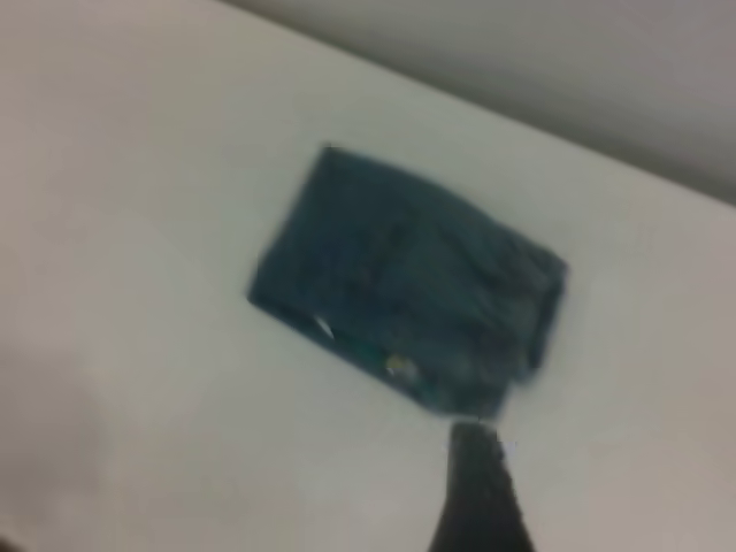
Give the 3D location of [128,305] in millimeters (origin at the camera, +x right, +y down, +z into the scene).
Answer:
(-219, 22, 659)

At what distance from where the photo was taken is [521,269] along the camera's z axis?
64.6cm

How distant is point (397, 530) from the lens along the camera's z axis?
57.7 centimetres

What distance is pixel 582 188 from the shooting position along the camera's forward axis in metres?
0.696

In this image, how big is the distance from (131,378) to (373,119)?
35.4 centimetres

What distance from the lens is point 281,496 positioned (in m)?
0.588

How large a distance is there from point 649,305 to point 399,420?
25.4 cm

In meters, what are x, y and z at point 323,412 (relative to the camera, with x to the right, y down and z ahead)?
(-0.033, 0.114, 0.613)

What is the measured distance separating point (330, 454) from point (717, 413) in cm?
33.5

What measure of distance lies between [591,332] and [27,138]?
1.962ft

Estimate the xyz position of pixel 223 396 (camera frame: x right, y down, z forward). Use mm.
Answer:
(-122, 101, 619)

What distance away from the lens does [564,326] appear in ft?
2.106

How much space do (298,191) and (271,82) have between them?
139 millimetres

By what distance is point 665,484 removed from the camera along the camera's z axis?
1.930 feet

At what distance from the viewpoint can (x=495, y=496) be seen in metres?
0.097

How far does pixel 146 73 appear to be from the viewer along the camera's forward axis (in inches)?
29.98

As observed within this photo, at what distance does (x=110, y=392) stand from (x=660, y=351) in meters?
0.490

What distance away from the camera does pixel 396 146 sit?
721mm
